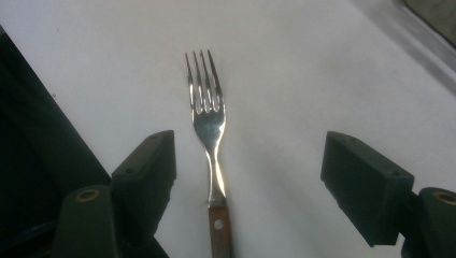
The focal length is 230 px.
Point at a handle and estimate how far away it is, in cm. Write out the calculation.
Pixel: (218, 214)
Edge pixels: (210, 233), (230, 231)
Size in pixels = sqrt((230 - 210)^2 + (233 - 231)^2) = 20 px
Actual size ≈ 1.3 cm
Distance from the camera = focal length * actual size / size in pixels = 230 * 1.3 / 20 = 14.9 cm
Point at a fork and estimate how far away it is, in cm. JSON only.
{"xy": [207, 99], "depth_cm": 17.2}
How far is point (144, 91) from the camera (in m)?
0.178
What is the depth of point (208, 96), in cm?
17.3
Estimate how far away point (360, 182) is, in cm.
7.5
